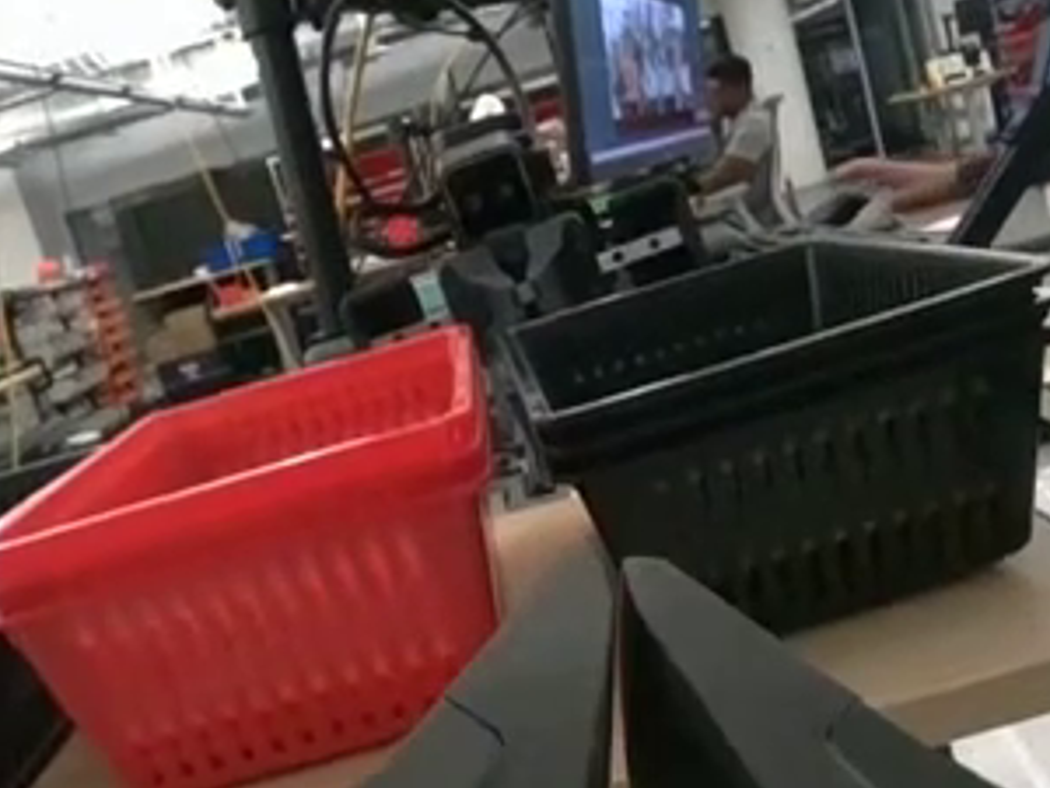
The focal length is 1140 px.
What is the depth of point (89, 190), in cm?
412.8
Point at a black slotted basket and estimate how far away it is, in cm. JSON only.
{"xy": [785, 401], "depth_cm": 25.8}
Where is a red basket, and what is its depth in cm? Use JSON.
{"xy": [239, 583], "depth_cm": 26.3}
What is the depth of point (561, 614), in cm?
9.0
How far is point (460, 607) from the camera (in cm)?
27.8
